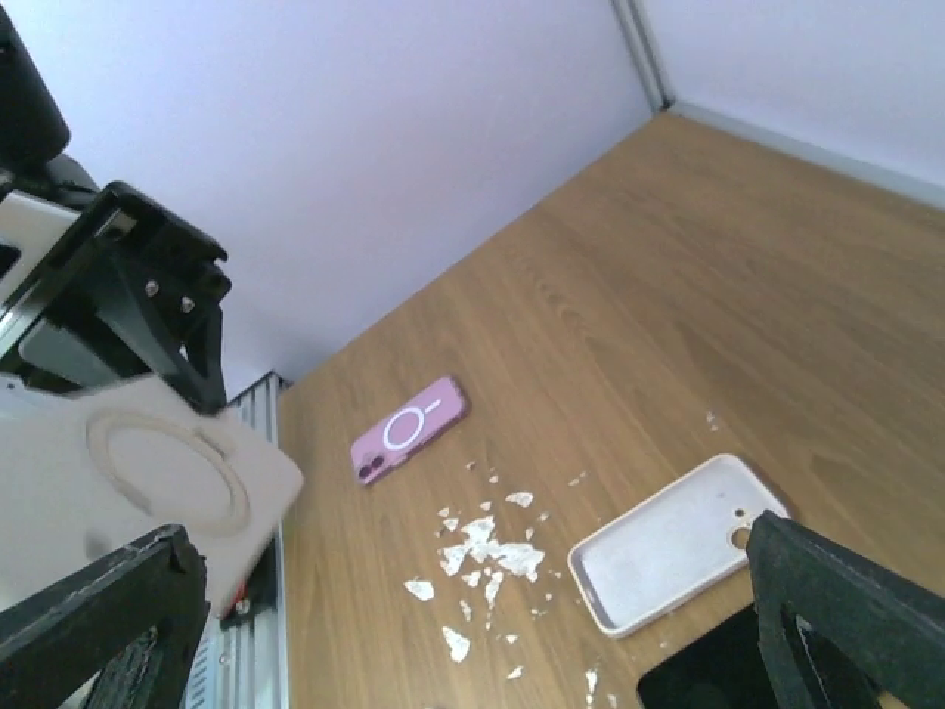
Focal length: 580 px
[INFO] object width the white case at (679, 545): 7.7 cm
[INFO] longest extent of the white case at (679, 545): 15.4 cm
[INFO] nearest to cam (the white case at (679, 545)|the black phone at (718, 672)): The black phone
